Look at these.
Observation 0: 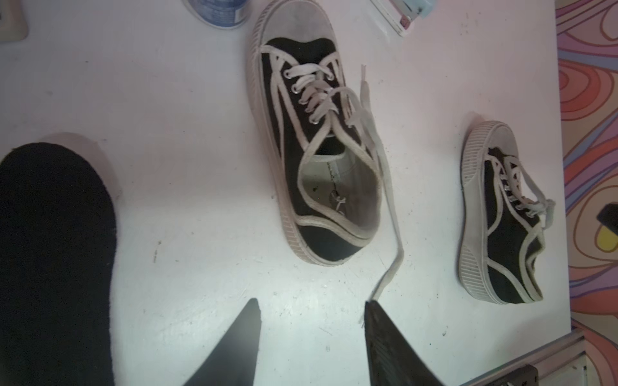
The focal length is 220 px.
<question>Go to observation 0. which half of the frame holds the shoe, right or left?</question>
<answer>right</answer>
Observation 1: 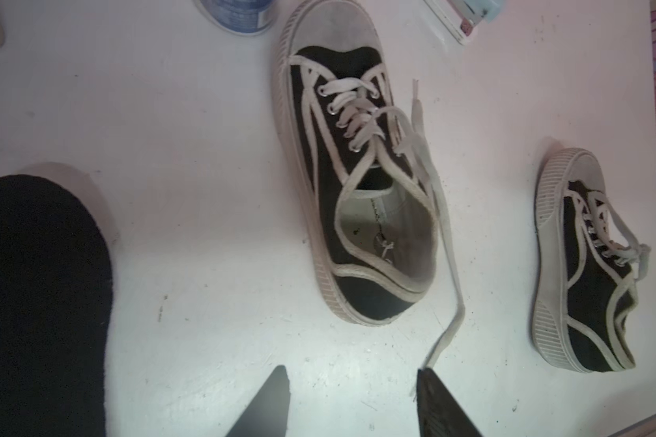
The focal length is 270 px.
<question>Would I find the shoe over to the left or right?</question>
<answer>right</answer>
